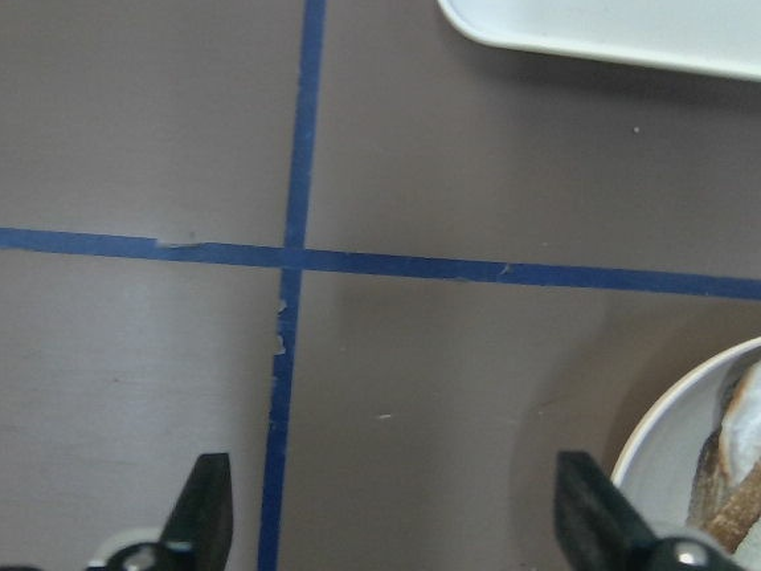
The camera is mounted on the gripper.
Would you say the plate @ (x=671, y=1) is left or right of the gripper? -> right
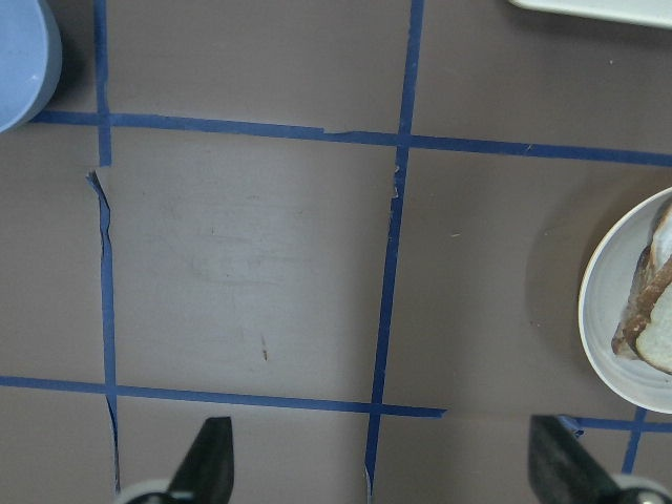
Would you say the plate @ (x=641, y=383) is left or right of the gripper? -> right
